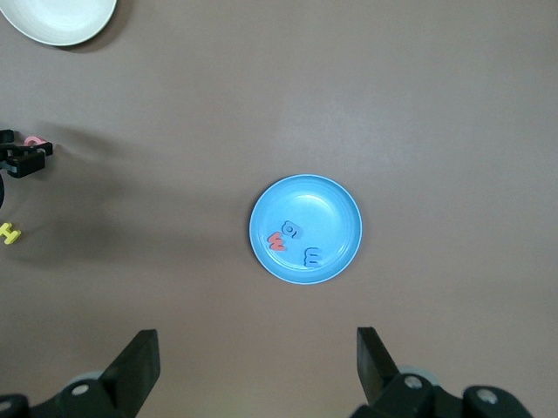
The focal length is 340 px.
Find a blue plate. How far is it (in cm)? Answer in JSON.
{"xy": [305, 221], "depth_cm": 60.9}
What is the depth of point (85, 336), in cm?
64.2
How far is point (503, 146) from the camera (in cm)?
60.0
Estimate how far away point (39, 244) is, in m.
0.61
